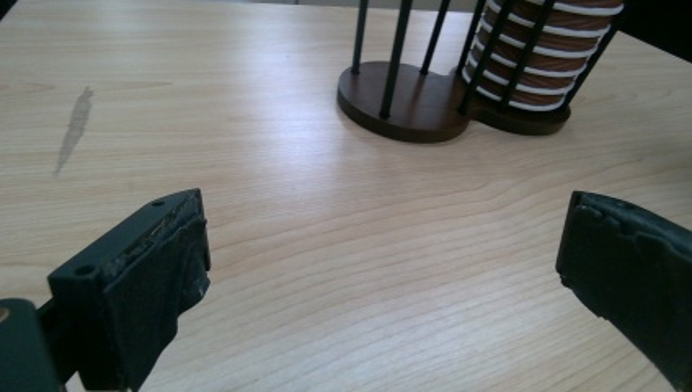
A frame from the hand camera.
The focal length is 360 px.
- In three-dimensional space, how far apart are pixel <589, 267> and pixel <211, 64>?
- 30.1 cm.
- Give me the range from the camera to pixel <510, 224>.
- 20.6 cm.
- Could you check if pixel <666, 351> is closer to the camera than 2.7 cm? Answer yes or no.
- No.
